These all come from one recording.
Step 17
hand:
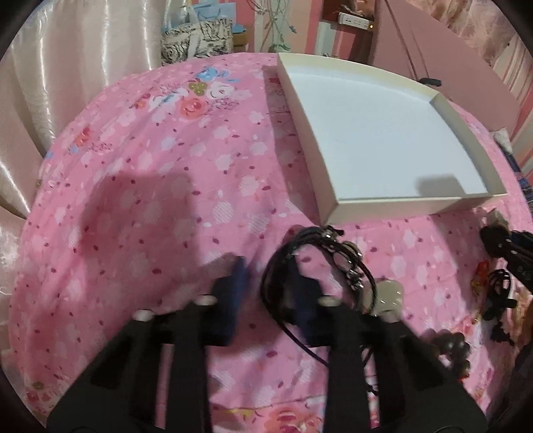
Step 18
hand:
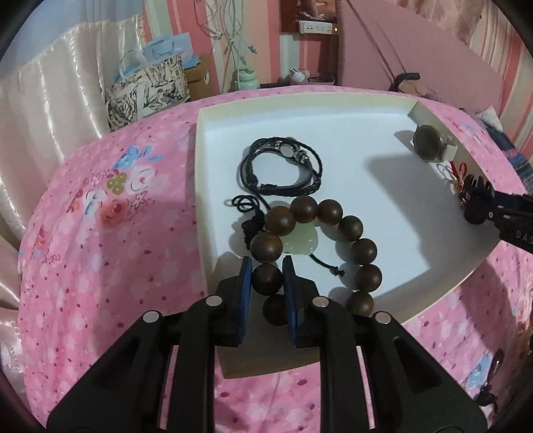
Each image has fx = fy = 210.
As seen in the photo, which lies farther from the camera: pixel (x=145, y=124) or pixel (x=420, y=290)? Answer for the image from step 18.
Pixel (x=145, y=124).
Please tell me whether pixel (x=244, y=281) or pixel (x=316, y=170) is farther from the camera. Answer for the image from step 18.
Pixel (x=316, y=170).
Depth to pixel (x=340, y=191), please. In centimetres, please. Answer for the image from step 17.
15.6 cm.
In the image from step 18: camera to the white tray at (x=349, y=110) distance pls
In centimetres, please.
23.7 cm.
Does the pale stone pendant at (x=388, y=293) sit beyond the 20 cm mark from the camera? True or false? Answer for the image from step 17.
False.
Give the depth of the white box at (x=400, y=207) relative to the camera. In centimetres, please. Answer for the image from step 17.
12.6 cm.
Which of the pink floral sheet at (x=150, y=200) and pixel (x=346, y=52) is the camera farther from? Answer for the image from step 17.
Pixel (x=346, y=52).
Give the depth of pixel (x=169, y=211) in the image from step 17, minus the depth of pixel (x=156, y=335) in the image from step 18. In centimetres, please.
8.3 cm.
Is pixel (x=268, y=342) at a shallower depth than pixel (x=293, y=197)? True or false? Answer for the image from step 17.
True.
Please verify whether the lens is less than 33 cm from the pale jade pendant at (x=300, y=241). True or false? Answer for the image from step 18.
True.
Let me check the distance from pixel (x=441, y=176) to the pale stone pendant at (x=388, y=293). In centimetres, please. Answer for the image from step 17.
17.1 cm.
